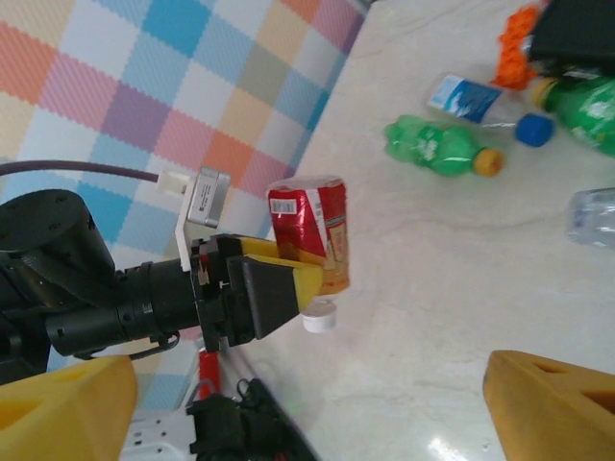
Query: Camera frame question: should the TCP go up or down to point at the blue-capped bottle @ (x=487, y=106)?
Result: Up
Query: Left of the end effector or right of it, where's the blue-capped bottle @ (x=487, y=106)?
Result: Right
Query: Need the left-right offset of the yellow cap @ (x=490, y=160) wrt the fingertips. Report lengths in mm.
Result: Right by 196 mm
Query: What is the depth gap between the gripper fingertips and the yellow cap @ (x=490, y=160), along the approach direction only (mm)?
Result: 324 mm
Query: Is 310 mm more than the distance from the fingertips to the green bottle @ (x=443, y=148)? (yes/no)
Result: No
Query: The blue-capped bottle @ (x=487, y=106) — depth (mm)?
Result: 403 mm
